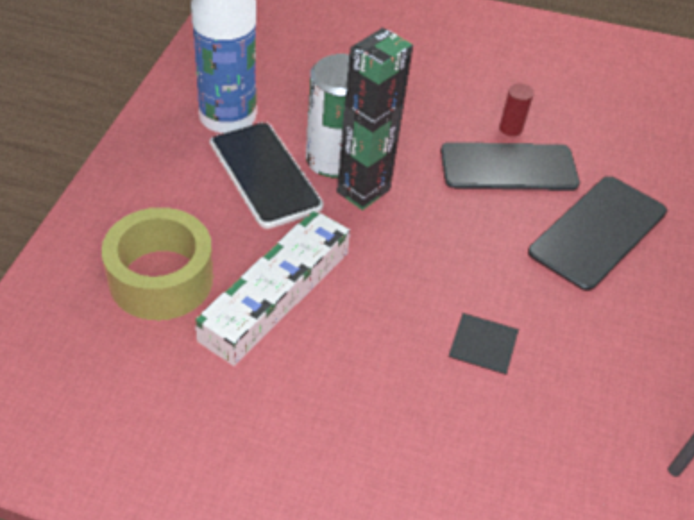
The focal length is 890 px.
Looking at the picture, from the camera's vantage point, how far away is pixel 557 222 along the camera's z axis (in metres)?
0.963

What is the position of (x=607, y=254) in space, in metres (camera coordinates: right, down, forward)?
(0.262, -0.004, 0.937)

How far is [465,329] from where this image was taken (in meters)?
0.866

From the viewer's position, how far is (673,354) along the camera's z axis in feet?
2.851

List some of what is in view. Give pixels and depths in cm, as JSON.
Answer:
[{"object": "box", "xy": [372, 117], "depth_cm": 87.1}, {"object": "tile", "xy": [483, 343], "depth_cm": 85.7}, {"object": "phone", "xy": [265, 174], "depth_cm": 98.1}]

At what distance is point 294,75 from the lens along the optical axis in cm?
111.2

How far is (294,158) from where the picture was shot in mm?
1014

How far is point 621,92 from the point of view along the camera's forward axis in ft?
3.710

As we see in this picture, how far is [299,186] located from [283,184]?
1.8 centimetres

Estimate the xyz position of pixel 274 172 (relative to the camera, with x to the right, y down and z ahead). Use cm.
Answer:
(-8.1, -9.6, 98.4)

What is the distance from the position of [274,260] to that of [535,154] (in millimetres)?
348

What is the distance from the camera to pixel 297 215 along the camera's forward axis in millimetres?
945

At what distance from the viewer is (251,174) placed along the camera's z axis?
0.980 m
